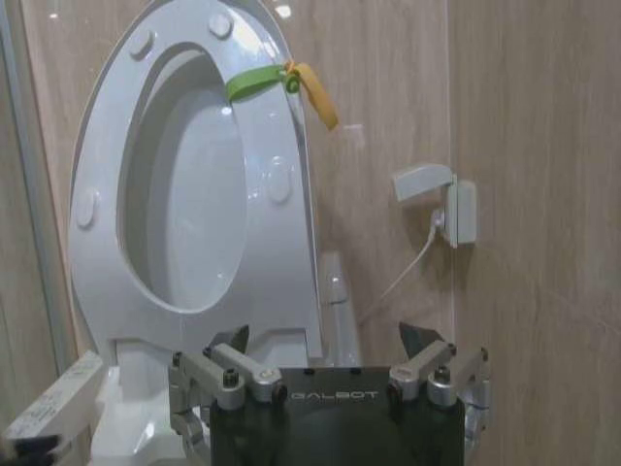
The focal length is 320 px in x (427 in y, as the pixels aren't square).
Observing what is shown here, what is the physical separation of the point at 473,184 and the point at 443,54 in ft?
0.762

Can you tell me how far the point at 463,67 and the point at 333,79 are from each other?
26.9cm

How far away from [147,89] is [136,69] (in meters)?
0.028

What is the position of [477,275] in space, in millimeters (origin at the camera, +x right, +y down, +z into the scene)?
(327, 58, 621)

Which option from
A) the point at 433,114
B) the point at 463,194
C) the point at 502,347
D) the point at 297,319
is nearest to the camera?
the point at 297,319

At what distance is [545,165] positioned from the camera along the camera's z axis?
411mm

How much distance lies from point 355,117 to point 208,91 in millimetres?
338

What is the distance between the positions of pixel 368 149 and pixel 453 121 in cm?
19.4

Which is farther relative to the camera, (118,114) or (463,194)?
(463,194)

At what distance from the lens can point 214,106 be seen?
51.1cm

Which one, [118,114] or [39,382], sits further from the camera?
[39,382]

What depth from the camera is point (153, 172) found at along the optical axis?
516 mm

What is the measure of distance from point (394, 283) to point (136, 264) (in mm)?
530

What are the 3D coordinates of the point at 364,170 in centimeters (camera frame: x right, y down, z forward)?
(11.7, -11.3, 72.2)

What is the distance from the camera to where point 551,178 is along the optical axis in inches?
15.84

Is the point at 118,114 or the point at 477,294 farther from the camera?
the point at 477,294

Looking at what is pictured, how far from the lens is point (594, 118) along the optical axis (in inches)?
13.25

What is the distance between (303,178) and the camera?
0.426 m

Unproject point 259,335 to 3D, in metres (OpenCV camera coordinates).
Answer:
(-0.080, 0.111, 0.471)

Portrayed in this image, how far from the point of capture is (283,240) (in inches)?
16.58

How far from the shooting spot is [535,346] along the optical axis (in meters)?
0.452

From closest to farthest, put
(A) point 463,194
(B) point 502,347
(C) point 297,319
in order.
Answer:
(C) point 297,319, (B) point 502,347, (A) point 463,194

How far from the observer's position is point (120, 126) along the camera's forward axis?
18.70 inches
